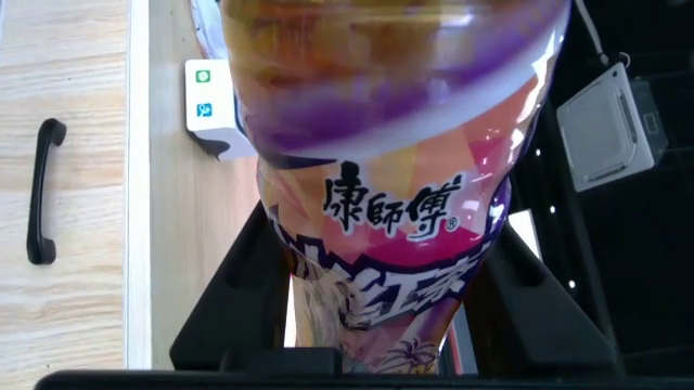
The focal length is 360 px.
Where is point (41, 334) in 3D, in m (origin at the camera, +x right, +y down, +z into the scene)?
(-0.215, 0.100, 0.249)

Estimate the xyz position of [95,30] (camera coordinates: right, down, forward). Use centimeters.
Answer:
(-22.3, -14.5, 31.4)

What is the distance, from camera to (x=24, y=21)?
12.46 inches

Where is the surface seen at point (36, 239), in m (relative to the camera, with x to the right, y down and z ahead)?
(-0.228, 0.034, 0.259)

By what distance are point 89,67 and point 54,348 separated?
226 millimetres

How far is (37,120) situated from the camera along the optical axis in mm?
291

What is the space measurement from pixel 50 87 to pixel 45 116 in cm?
2.7

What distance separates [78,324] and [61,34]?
9.81 inches

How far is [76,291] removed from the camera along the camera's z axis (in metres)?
0.257

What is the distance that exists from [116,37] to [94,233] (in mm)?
178

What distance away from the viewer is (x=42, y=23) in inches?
12.41

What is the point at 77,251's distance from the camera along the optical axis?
0.865 feet

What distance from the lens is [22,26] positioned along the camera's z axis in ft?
1.034

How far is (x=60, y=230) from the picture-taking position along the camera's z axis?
0.877ft

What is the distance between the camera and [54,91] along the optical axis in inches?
11.74

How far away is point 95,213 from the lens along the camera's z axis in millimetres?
273
